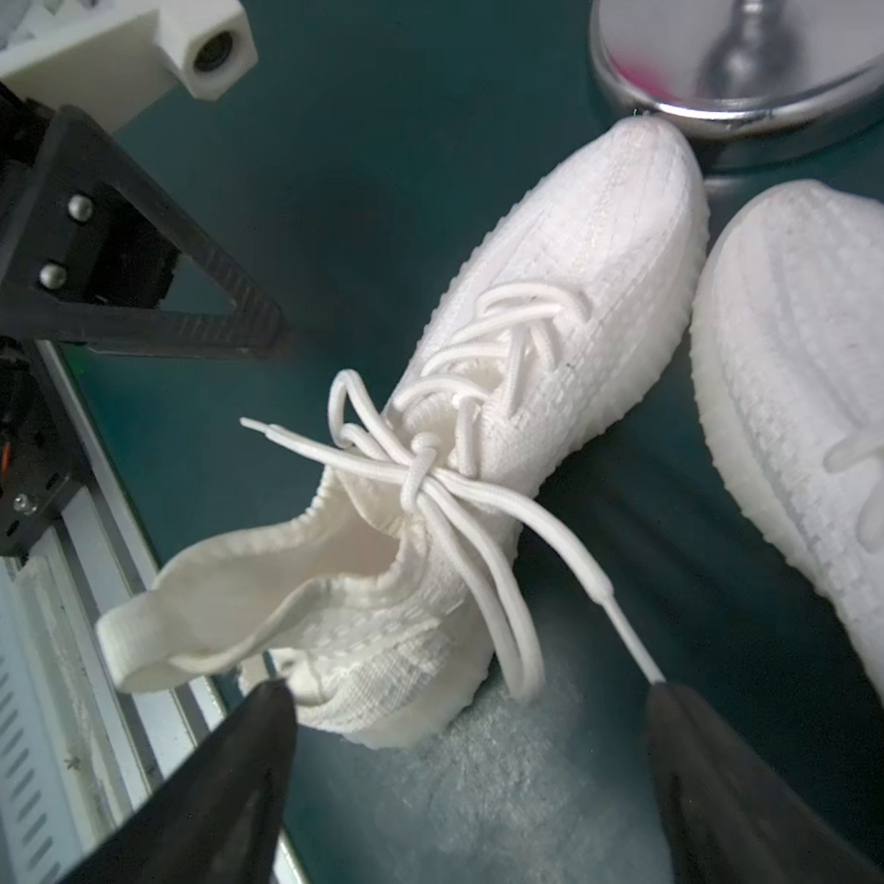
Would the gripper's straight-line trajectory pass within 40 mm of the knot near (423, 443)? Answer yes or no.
yes
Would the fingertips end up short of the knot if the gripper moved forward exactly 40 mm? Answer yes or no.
yes
